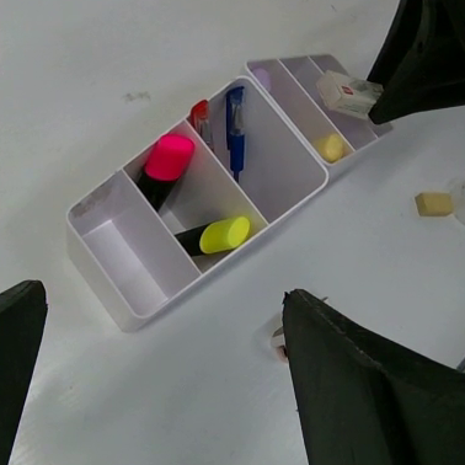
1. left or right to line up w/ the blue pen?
right
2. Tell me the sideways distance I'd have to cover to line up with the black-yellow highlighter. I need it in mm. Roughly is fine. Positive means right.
33
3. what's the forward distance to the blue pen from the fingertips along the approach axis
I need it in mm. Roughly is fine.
201
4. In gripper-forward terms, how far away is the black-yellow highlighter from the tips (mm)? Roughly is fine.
127
